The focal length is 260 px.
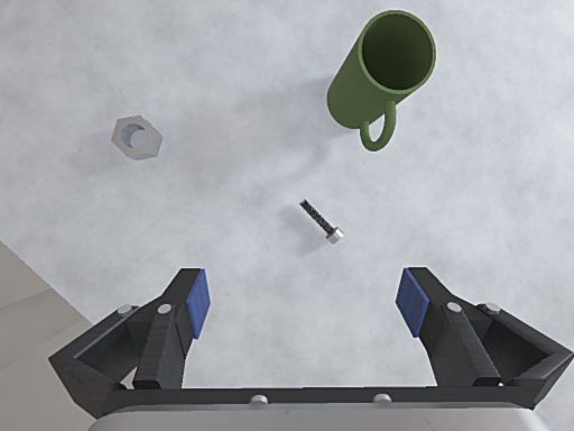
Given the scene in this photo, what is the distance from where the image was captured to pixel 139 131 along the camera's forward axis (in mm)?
284

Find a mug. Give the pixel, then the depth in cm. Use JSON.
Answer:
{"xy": [390, 64], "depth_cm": 27.2}

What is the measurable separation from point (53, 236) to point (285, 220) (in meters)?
0.246

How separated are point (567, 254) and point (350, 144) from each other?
32.9cm

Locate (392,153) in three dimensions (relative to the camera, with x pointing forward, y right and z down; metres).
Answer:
(0.317, 0.128, -0.075)

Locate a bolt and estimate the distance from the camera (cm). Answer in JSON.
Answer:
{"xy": [323, 222], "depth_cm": 29.5}

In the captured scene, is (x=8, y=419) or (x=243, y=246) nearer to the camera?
(x=243, y=246)

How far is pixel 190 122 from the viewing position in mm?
289

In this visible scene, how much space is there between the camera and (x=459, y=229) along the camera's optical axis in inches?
12.96

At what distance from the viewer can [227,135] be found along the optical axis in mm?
294

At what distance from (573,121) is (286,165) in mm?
385

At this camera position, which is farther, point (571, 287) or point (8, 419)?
point (8, 419)

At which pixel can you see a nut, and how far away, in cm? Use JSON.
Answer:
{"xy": [127, 133], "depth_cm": 27.3}

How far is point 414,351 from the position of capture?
12.84 inches

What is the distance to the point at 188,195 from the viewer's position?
0.291 metres

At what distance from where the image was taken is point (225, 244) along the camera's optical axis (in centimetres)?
29.7

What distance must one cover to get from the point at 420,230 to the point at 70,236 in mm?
398

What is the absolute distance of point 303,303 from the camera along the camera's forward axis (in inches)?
12.15

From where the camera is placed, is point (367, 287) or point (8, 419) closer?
point (367, 287)

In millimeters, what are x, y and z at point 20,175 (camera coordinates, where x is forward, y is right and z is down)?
(271, -276, -41)
